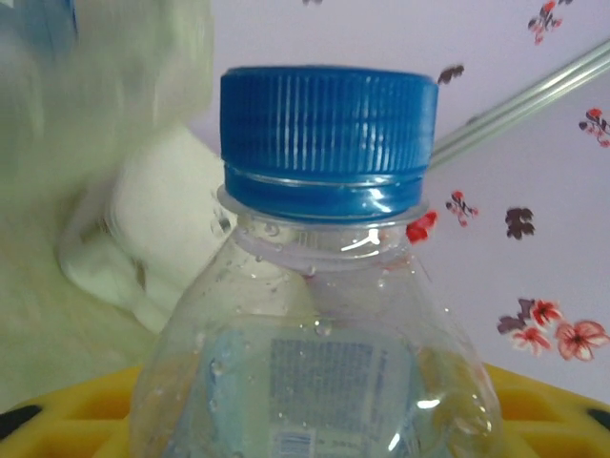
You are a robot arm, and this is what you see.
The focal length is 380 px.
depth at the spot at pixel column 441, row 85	58cm
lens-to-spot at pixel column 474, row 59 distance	55cm
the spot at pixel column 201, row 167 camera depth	47cm
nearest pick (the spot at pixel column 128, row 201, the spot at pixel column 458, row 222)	the spot at pixel column 128, row 201
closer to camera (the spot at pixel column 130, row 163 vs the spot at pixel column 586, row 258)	the spot at pixel column 130, row 163
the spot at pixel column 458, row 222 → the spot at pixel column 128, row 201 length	57cm
